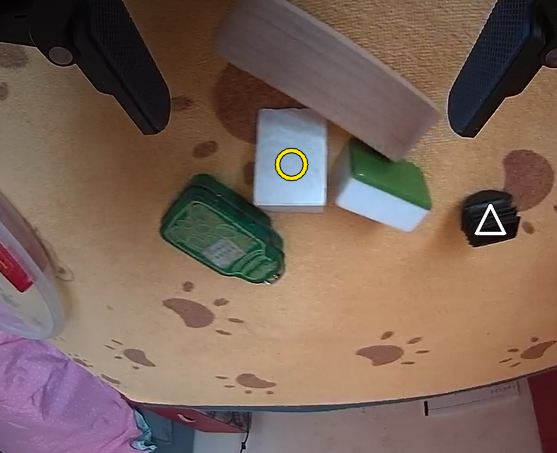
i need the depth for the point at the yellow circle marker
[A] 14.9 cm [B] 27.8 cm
A
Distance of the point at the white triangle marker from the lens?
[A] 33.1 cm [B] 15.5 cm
B
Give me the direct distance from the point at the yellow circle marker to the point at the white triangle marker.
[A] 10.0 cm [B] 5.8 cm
A
